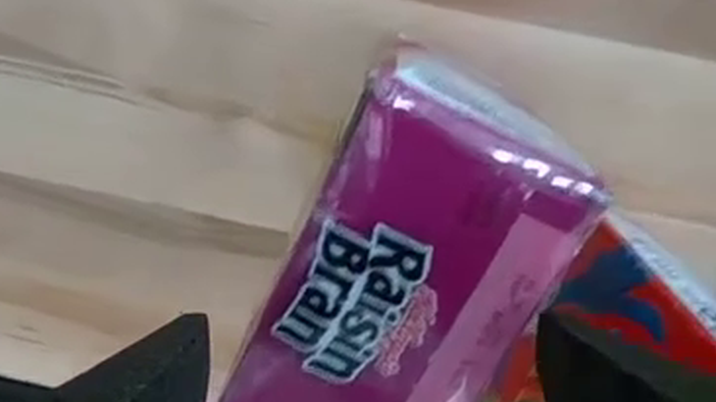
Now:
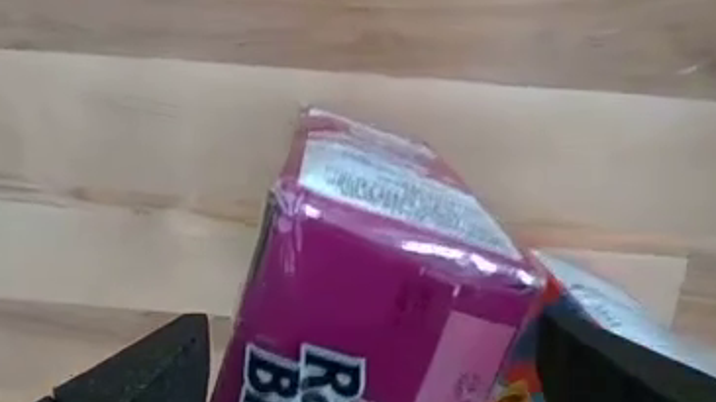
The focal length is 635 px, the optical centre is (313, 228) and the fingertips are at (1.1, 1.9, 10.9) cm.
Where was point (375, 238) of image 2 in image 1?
[460, 136]
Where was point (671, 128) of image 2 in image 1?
out of view
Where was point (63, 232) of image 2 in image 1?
[139, 129]
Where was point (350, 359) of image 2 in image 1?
[418, 245]
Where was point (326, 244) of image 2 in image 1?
[413, 134]
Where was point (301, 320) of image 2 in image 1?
[379, 202]
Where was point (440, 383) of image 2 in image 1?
[498, 281]
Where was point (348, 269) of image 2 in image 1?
[430, 161]
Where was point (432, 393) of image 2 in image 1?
[489, 289]
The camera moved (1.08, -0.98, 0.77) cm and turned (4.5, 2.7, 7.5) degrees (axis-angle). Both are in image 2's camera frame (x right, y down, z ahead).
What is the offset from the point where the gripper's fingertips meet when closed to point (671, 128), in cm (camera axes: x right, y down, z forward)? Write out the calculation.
Match in image 1: out of view, so can't triangulate
Depth ≈ 20.6 cm
Right of the camera = (x - centre x) × depth / focal length = (671 - 313) × 20.6 / 635 = 11.6 cm
Down from the camera = (y - centre y) × depth / focal length = (128 - 228) × 20.6 / 635 = -3.2 cm
Offset = (right, down, depth) - fingertips = (11.6, -3.2, 20.6) - (1.1, 1.9, 10.9) = (10.5, -5.1, 9.7) cm
Is that point where the fingertips would close? no
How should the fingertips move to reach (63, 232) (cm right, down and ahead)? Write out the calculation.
Match in image 1: (139, 129)
Lens distortion: small
Without the rotation = (139, 129) rotated by (-4.5, -2.7, -7.5) degrees = (100, 204)
Parallax in x = 100 - 63 = 37 px
Pixels from centre = 100 - 313 = -213 px
Depth = (focal length × move right - pixels from centre × move ahead) / parallax = (635 × 1.08 - (-213) × 0.77) / 37 = (685.8 - (-164.01)) / 37 = 849.81 / 37 = 23.0 cm
Right of the camera = (x - centre x) × depth / focal length = (63 - 313) × 23.0 / 635 = -9.1 cm
Down from the camera = (y - centre y) × depth / focal length = (232 - 228) × 23.0 / 635 = 0.1 cm
Offset = (right, down, depth) - fingertips = (-9.1, 0.1, 23.0) - (1.1, 1.9, 10.9) = (-10.2, -1.8, 12.1) cm
Is that point where the fingertips would close? no
